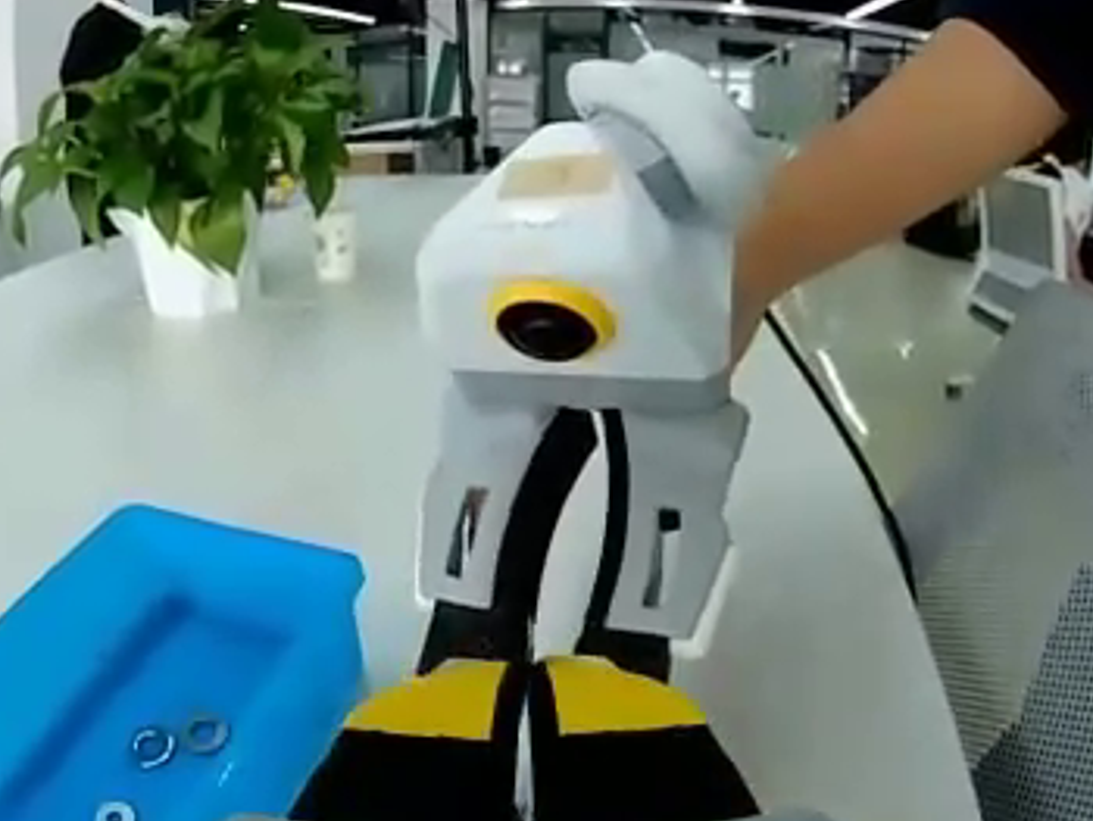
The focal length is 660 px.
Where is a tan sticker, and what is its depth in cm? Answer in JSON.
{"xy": [551, 176], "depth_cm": 14.0}
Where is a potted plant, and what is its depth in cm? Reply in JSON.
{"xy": [232, 98], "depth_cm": 52.8}
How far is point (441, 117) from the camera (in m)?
1.94
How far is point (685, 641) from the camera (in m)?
0.15
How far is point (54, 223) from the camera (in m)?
2.41
